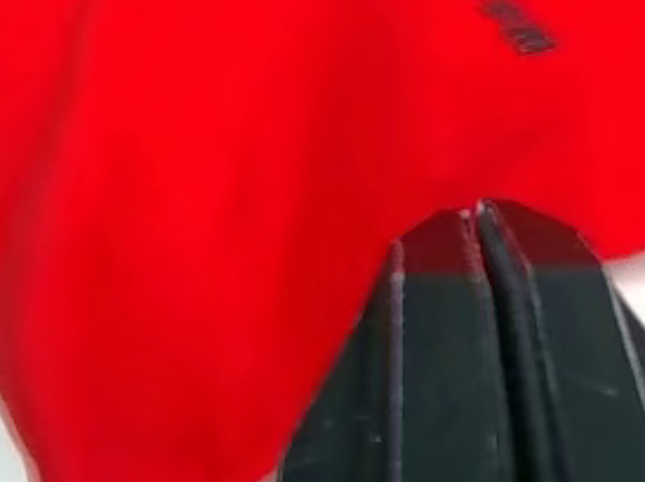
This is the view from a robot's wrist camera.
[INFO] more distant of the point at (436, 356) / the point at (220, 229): point at (220, 229)
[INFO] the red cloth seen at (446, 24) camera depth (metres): 0.157
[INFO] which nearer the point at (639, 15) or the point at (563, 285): point at (563, 285)
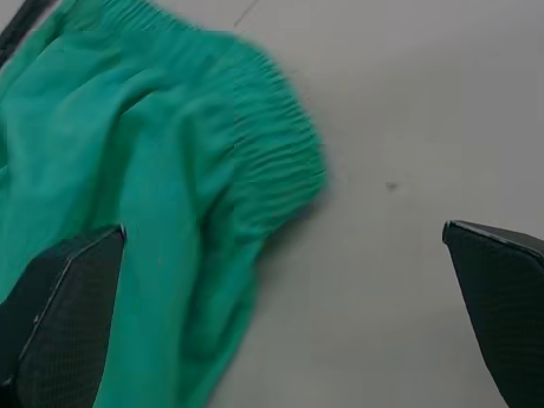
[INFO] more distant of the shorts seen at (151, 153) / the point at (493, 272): shorts seen at (151, 153)
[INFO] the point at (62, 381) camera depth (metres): 0.063
